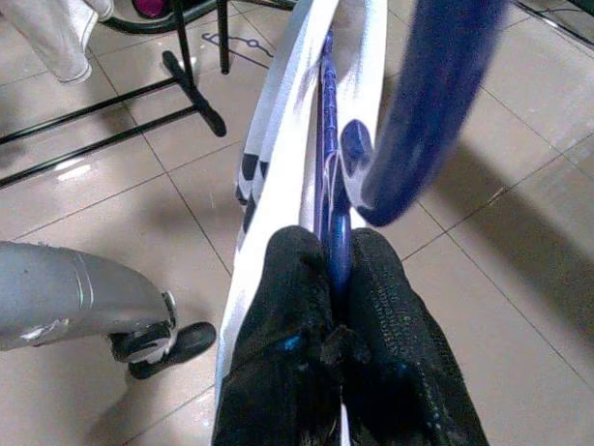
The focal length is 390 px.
Q1. does the camera sit more than 1 inch from pixel [349, 292]
Format: JSON
A1. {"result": true}

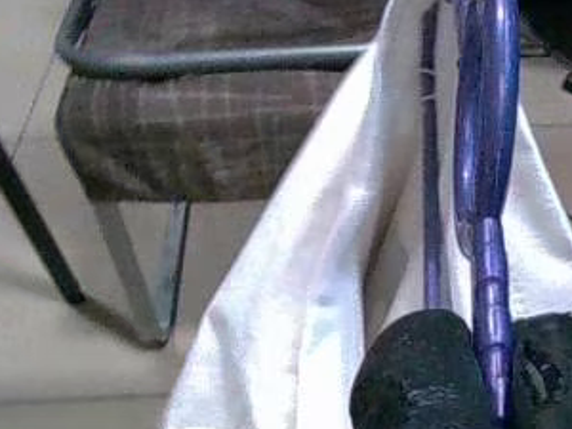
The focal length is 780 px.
Q2. does the camera sit more than 6 inches from pixel [479, 351]
Format: JSON
A2. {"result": false}

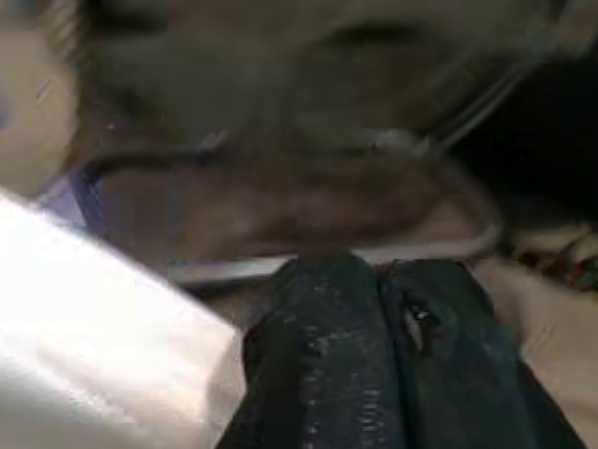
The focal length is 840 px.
Q3. does the camera sit more than 20 inches from pixel [256, 254]
Format: JSON
A3. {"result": true}

